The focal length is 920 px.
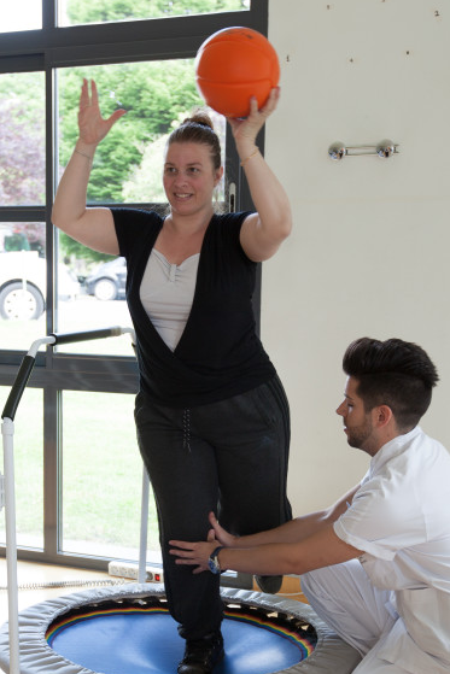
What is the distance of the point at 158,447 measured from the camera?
237 centimetres

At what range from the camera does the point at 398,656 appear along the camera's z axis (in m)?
2.24

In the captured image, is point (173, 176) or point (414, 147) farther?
point (414, 147)

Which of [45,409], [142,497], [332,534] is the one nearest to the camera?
[332,534]

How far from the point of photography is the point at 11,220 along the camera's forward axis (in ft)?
12.9

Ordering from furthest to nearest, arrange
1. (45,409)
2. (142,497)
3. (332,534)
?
(45,409) → (142,497) → (332,534)

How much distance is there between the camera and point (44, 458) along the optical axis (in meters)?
3.90

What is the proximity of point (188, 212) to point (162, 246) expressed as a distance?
0.11 metres

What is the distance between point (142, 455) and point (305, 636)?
0.75 metres

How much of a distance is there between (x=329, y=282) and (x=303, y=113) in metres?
0.61

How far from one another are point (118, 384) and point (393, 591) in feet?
5.69

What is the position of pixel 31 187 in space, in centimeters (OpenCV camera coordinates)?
(-81, -62, 391)

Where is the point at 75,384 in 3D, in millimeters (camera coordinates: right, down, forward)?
(-625, 197, 3826)

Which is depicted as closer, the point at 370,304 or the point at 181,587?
the point at 181,587

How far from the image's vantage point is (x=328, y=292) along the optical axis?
11.3 feet

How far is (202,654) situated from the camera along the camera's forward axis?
2.37m

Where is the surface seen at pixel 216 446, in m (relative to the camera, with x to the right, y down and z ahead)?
(-0.02, 0.28, 2.37)

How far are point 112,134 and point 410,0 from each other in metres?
1.24

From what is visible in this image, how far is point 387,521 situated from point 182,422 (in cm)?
58

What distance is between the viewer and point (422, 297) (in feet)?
10.9

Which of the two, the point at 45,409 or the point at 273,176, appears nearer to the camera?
the point at 273,176

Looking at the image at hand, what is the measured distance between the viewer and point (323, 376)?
3460 mm

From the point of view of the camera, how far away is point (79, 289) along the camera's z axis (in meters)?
3.86
